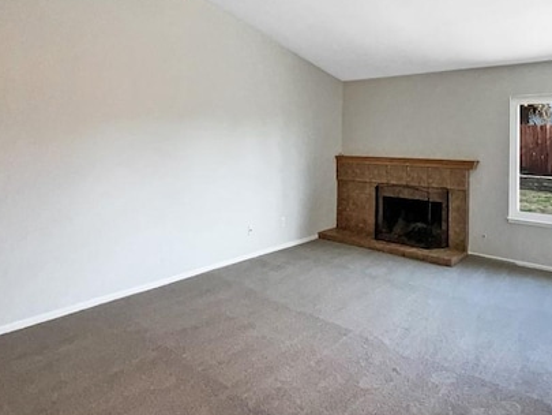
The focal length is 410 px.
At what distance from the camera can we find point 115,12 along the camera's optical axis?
384 cm

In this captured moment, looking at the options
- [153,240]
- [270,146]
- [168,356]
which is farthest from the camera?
[270,146]

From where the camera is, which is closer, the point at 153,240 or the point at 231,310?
the point at 231,310

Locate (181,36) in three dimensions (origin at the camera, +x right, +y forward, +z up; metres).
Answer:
(-0.91, 4.29, 1.71)

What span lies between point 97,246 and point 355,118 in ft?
13.0

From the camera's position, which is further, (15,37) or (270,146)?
(270,146)

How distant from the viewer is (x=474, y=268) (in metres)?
4.43

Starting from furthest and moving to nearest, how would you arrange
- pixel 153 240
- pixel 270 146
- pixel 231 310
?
pixel 270 146
pixel 153 240
pixel 231 310

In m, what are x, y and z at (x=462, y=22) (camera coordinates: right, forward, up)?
(1.73, 3.60, 1.71)

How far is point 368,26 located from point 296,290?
2782 mm

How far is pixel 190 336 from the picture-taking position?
3.14m

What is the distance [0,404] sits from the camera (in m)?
2.45

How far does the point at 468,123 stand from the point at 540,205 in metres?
1.30

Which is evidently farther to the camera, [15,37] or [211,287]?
[211,287]

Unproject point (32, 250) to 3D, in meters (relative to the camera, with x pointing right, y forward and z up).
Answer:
(-1.87, 3.52, -0.34)

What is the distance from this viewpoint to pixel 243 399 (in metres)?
2.32

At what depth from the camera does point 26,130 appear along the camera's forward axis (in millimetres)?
3430

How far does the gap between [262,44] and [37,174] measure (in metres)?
2.87

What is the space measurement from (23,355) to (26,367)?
0.66ft

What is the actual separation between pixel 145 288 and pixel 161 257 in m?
0.34

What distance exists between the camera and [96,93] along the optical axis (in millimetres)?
3758

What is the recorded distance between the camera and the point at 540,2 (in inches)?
118

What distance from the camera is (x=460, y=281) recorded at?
4017 millimetres
